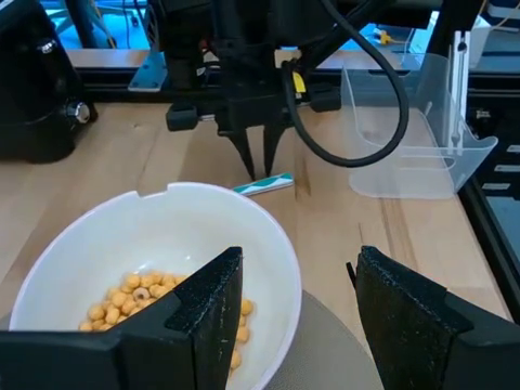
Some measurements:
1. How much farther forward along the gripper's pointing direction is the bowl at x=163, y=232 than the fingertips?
Approx. 17.6 centimetres.
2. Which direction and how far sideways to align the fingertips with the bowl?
9.7 centimetres left.
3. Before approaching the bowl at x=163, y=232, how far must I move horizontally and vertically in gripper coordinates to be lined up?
9.7 centimetres left / 7.4 centimetres down.
